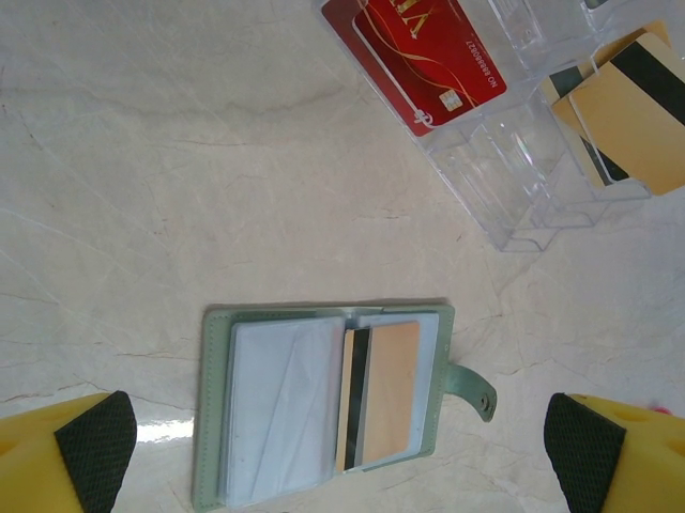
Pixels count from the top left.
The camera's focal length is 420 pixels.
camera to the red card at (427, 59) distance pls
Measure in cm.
20.5 centimetres

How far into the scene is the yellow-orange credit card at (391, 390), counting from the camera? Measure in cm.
25.3 centimetres

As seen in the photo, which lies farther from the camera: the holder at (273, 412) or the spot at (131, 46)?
the holder at (273, 412)

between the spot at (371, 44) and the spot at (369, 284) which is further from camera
the spot at (369, 284)

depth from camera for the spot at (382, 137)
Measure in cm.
23.3 centimetres

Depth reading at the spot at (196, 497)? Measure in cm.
20.7 centimetres

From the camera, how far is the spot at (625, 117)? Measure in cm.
21.7 centimetres

